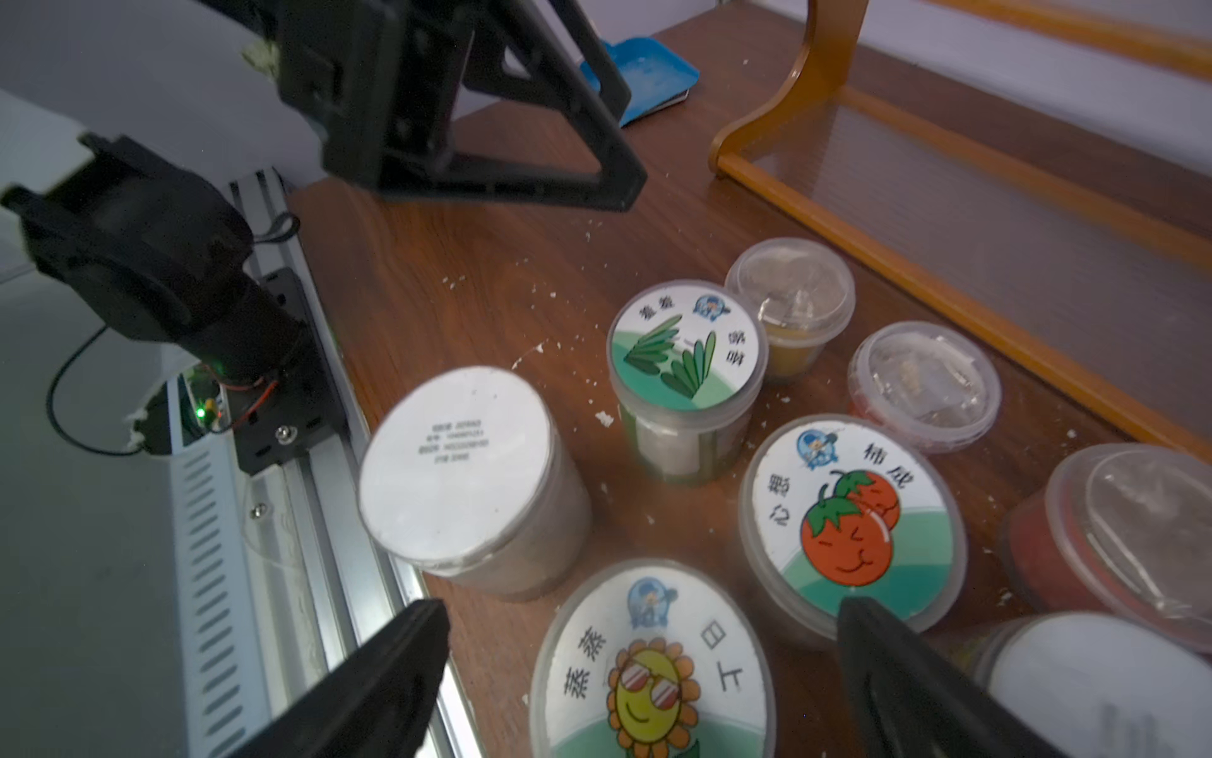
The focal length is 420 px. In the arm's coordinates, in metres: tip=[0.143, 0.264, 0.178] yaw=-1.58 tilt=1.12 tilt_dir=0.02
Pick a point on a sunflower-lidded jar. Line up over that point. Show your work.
Sunflower-lidded jar: pixel (648, 662)
Spot straight below the gripper: (638, 661)
Error right in the picture ≈ 0.003 m
Error up in the picture ≈ -0.001 m
Picture right, in the arm's axes = (cos(yaw), sin(yaw)) = (cos(-1.58), sin(-1.58)) = (-0.009, -1.000)
Picture up, in the arm's axes = (-sin(yaw), cos(yaw)) = (1.000, -0.009)
Move = error right × picture right + error up × picture up = 0.003 × (-0.009, -1.000) + (-0.001) × (1.000, -0.009) = (-0.001, -0.003) m
Target = tip + move = (0.143, 0.264) + (-0.001, -0.003) = (0.142, 0.261) m
Distance to move = √((-0.001)² + (-0.003)²) = 0.003 m
Lined up to begin with (within 0.02 m)? 0.003 < 0.02, so yes
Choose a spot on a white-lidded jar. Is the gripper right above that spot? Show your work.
White-lidded jar: pixel (457, 466)
Spot straight below the gripper: (638, 661)
Error right in the picture ≈ -0.072 m
Error up in the picture ≈ 0.060 m
Picture right, in the arm's axes = (cos(yaw), sin(yaw)) = (cos(-1.58), sin(-1.58)) = (-0.009, -1.000)
Picture up, in the arm's axes = (-sin(yaw), cos(yaw)) = (1.000, -0.009)
Move = error right × picture right + error up × picture up = -0.072 × (-0.009, -1.000) + 0.060 × (1.000, -0.009) = (0.061, 0.071) m
Target = tip + move = (0.143, 0.264) + (0.061, 0.071) = (0.204, 0.335) m
Distance to move = √(0.061² + 0.071²) = 0.094 m
Lined up (within 0.02 m)? 0.094 ≥ 0.02, so no
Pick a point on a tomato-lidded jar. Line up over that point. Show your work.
Tomato-lidded jar: pixel (853, 519)
Spot straight below the gripper: (638, 661)
Error right in the picture ≈ 0.086 m
Error up in the picture ≈ 0.045 m
Picture right, in the arm's axes = (cos(yaw), sin(yaw)) = (cos(-1.58), sin(-1.58)) = (-0.009, -1.000)
Picture up, in the arm's axes = (-sin(yaw), cos(yaw)) = (1.000, -0.009)
Move = error right × picture right + error up × picture up = 0.086 × (-0.009, -1.000) + 0.045 × (1.000, -0.009) = (0.044, -0.086) m
Target = tip + move = (0.143, 0.264) + (0.044, -0.086) = (0.187, 0.178) m
Distance to move = √(0.044² + (-0.086)²) = 0.097 m
Lined up to begin with (within 0.02 m)? 0.097 ≥ 0.02, so no
